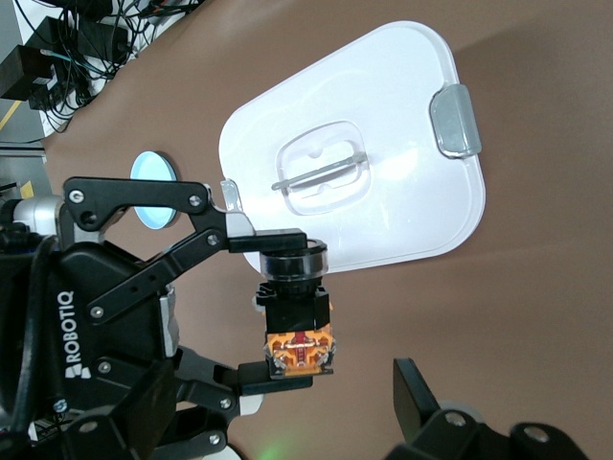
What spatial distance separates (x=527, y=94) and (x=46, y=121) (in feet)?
4.358

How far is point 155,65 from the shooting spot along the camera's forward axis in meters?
0.825

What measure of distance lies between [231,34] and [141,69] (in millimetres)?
302

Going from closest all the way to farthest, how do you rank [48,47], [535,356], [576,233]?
[576,233]
[535,356]
[48,47]

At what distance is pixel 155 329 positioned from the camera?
200 mm

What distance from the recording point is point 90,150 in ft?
3.439

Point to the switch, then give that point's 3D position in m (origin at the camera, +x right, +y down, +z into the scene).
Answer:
(298, 321), at (-0.006, 0.049, 0.204)

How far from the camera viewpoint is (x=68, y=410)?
18.9cm

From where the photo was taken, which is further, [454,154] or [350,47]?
[350,47]

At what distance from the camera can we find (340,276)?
24.23 inches

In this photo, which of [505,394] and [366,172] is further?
[505,394]

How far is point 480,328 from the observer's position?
499 mm

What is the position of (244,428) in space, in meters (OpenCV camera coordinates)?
(-0.143, 0.439, 0.820)

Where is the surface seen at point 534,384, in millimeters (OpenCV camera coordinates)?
(289, 196, 469)

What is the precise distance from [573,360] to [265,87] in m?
0.606

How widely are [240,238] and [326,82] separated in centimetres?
27.8

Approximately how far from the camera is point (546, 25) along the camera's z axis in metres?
0.413

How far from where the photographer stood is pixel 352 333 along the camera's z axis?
0.618 m
